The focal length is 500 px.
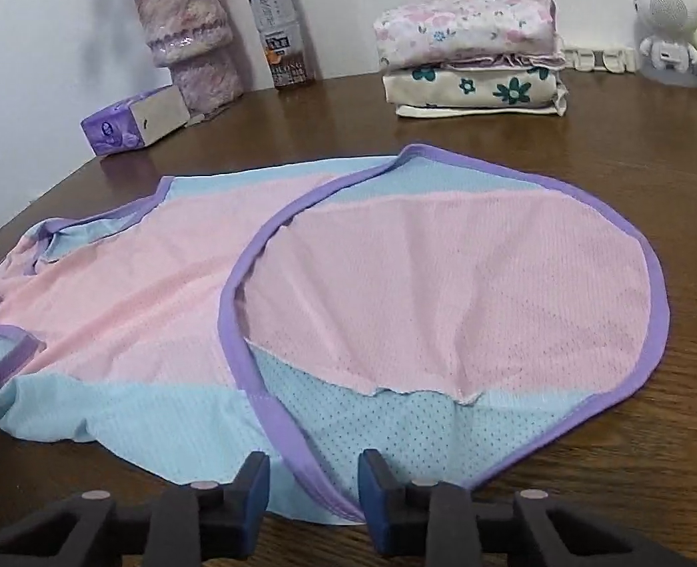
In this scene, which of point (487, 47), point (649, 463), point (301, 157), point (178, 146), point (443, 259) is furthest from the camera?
point (178, 146)

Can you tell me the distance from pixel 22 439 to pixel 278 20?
632 millimetres

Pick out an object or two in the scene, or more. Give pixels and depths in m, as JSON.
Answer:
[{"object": "purple tissue box", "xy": [132, 123], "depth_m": 0.614}, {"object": "bottle", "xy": [282, 33], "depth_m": 0.653}]

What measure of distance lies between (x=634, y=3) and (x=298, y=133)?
1.478ft

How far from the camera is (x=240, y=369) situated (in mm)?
216

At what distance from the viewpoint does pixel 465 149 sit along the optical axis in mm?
385

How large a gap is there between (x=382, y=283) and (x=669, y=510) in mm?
172

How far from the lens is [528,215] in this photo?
0.905ft

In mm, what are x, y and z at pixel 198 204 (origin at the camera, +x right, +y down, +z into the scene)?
(-124, -68, 400)

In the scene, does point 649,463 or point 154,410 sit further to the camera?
point 154,410

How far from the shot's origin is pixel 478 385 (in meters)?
0.19

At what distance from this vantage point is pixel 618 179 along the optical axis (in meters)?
0.30

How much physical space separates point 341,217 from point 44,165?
1230 millimetres

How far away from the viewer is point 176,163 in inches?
21.12

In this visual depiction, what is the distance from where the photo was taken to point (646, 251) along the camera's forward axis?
0.750 ft

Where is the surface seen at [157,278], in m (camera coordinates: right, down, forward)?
(-0.124, -0.005, 0.308)

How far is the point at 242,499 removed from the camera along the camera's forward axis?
94mm

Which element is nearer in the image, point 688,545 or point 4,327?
point 688,545
